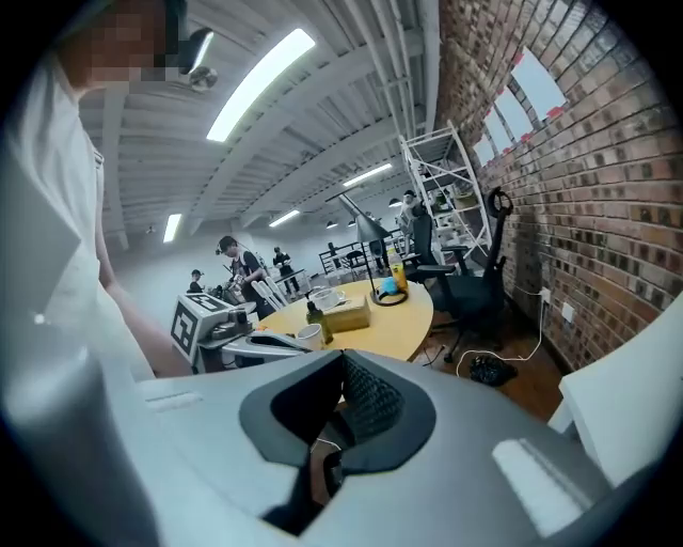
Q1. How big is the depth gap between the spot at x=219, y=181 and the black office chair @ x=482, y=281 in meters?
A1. 1.46 m.

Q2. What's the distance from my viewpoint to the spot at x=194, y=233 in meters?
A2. 3.56 m.

